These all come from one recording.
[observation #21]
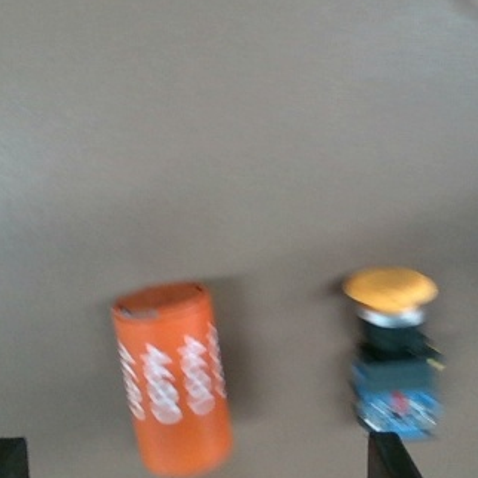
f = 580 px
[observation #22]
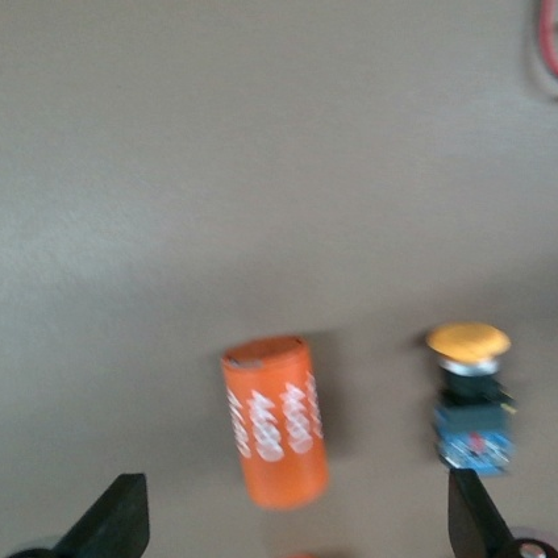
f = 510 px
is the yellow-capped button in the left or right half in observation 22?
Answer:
right
